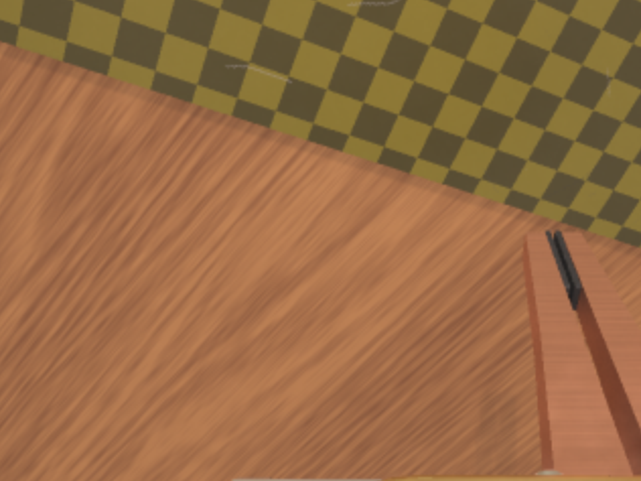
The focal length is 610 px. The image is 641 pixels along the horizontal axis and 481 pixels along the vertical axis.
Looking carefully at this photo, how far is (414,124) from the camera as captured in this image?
0.537 feet

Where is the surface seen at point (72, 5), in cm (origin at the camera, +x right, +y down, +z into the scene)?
(-5.8, -5.6, 14.6)

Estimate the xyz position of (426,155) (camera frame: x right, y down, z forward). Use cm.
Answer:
(3.1, -2.5, 16.9)

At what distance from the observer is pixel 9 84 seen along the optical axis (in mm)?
159

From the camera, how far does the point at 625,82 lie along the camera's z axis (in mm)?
156

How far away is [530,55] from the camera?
5.98 inches

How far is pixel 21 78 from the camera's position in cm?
15.8

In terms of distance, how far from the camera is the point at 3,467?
24.2cm

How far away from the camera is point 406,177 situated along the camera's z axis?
0.176m

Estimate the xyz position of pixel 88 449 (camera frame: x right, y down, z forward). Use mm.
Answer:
(-79, 71, 238)

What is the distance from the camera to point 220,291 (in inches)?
7.82

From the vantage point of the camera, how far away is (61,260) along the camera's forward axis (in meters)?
0.191
